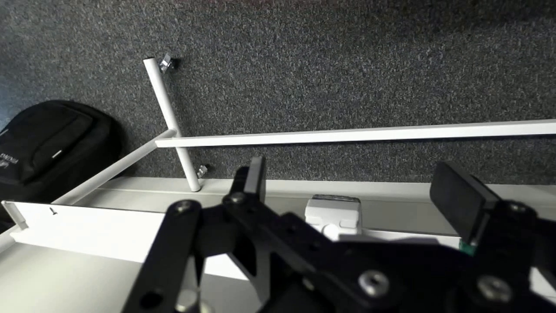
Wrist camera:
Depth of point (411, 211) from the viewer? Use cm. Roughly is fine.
99
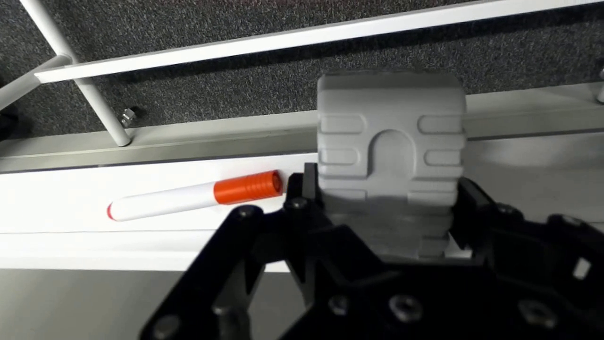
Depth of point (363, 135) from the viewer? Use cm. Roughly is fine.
13
